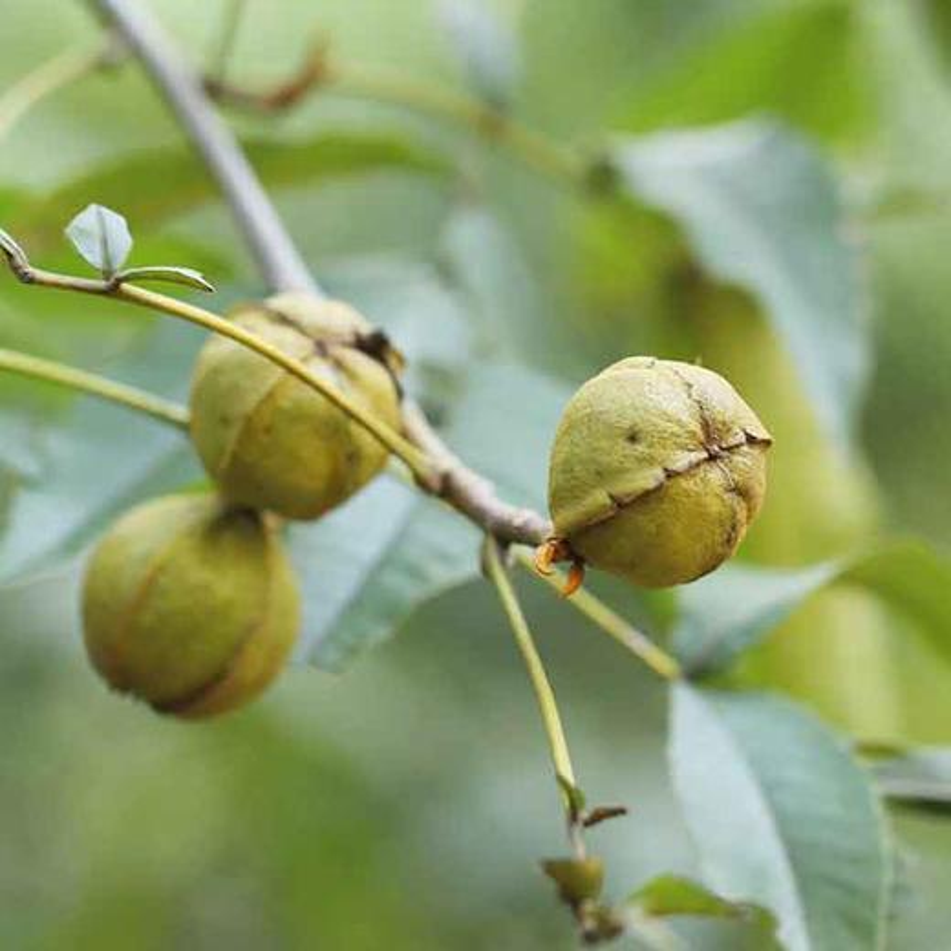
> how wide would u say the green hickory nut near <653, 474> is
Use mm. Roughly is fine. Reply in plain English.
The green hickory nut near <653, 474>: about 35 millimetres.
> Ignore everything else; how wide is the nut husk near <289, 414> (mm)? Roughly is fine. Reply in plain English.
Maybe 31 millimetres.
> Camera distance of the dark leaf in background near <769, 242> (mm)? Roughly is fine. Reply in plain English.
The dark leaf in background near <769, 242> sits about 628 millimetres away.
